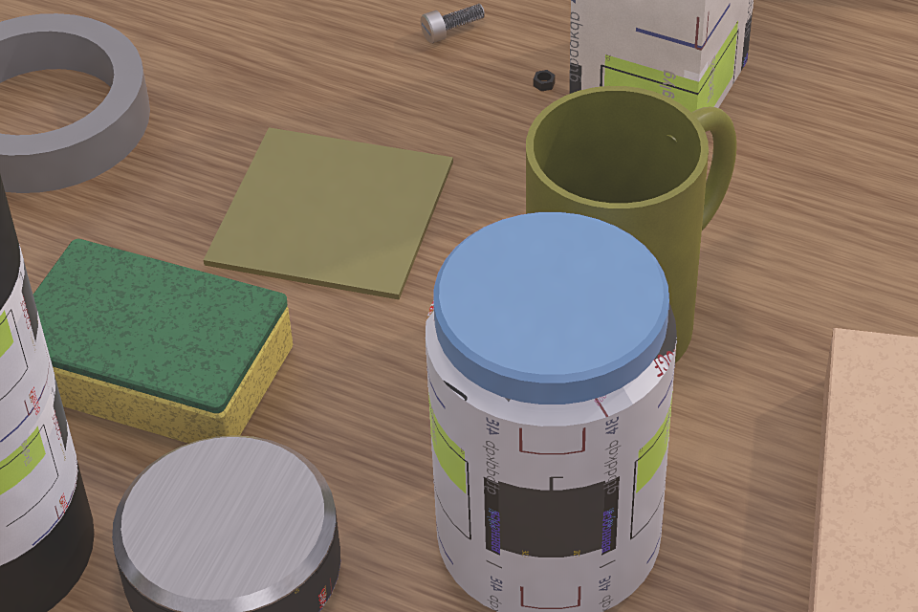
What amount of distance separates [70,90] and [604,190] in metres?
0.290

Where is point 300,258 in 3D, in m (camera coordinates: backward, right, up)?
(-0.885, -0.071, 0.021)

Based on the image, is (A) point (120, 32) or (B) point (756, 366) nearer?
(B) point (756, 366)

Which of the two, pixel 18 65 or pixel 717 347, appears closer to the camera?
pixel 717 347

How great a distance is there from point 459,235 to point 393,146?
0.225 feet

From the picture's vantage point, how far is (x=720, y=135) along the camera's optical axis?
829 millimetres

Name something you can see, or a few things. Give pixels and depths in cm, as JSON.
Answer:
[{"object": "nut", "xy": [544, 76], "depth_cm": 96.8}, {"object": "jar", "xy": [550, 412], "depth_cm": 66.1}]

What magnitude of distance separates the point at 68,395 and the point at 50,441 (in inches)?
4.19

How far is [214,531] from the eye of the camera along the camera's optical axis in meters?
0.743

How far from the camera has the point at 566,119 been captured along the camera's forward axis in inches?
31.82

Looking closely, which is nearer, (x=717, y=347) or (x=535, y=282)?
(x=535, y=282)

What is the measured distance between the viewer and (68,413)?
2.726 ft

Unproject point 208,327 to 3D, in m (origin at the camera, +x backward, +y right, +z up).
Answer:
(-0.818, -0.104, -0.009)

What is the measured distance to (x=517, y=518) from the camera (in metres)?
0.701

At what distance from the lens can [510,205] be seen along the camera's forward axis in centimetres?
91.0

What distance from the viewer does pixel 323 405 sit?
0.830 m

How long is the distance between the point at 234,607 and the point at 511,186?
0.911ft

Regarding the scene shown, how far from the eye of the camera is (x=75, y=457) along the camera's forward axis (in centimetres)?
75.6
